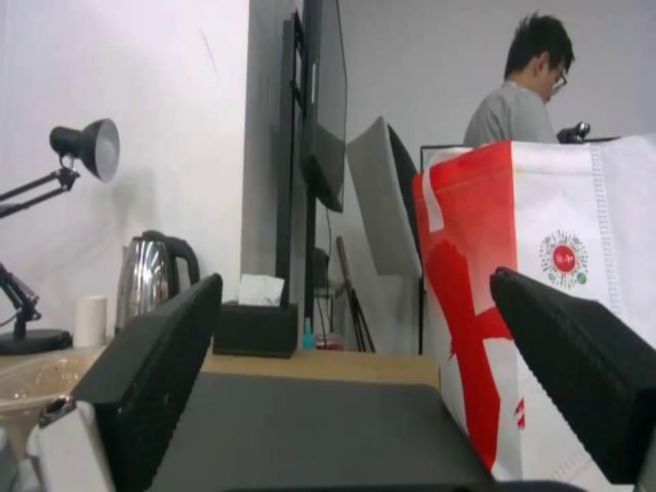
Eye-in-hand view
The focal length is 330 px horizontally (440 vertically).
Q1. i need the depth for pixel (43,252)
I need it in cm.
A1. Somewhere near 105.5 centimetres.

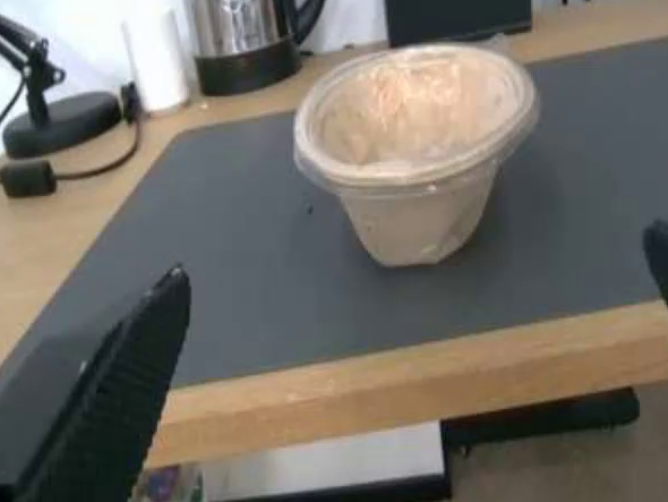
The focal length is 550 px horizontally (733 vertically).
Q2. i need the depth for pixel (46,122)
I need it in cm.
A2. Somewhere near 72.7 centimetres.

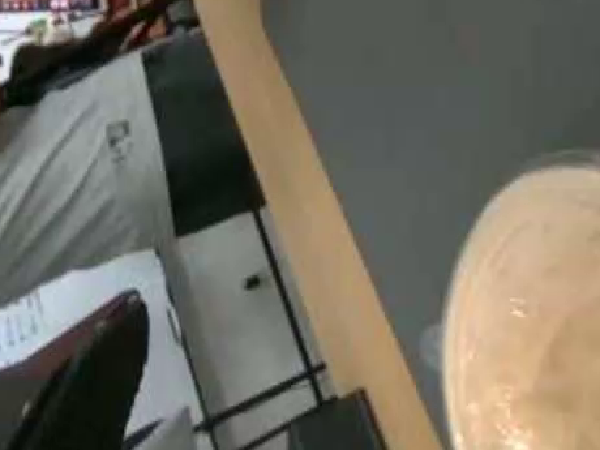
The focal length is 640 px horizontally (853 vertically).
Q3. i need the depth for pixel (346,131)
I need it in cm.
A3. Somewhere near 60.7 centimetres.

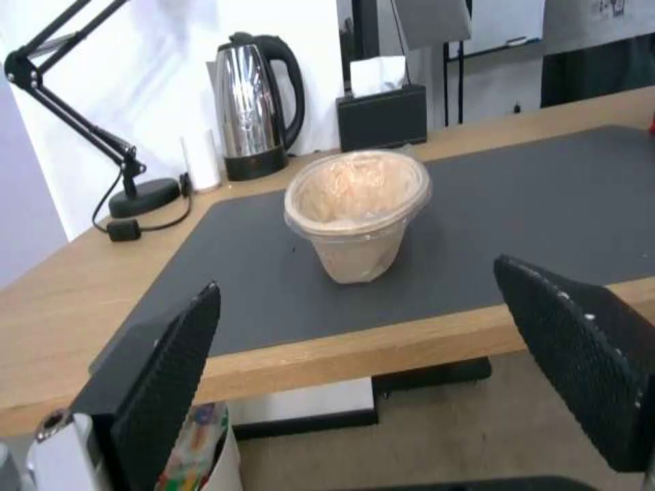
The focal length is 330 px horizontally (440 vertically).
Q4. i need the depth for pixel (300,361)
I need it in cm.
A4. Somewhere near 26.2 centimetres.

